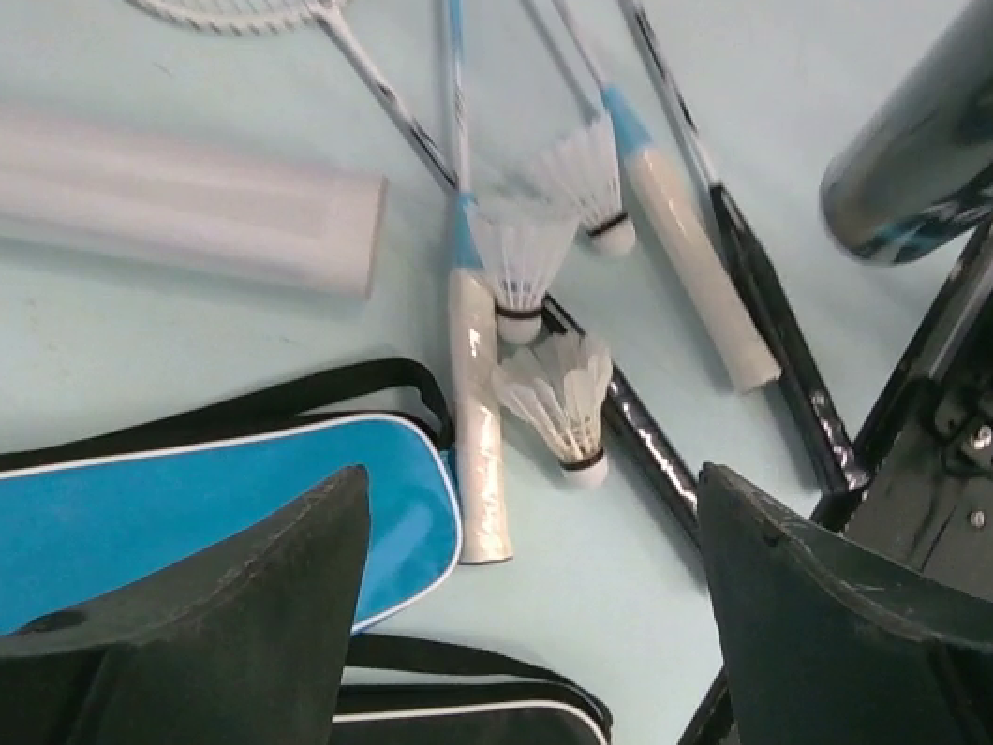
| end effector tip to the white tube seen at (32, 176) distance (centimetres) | 31.7 |
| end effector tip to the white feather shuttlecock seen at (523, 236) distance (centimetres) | 25.7 |
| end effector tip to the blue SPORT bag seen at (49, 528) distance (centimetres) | 30.3 |
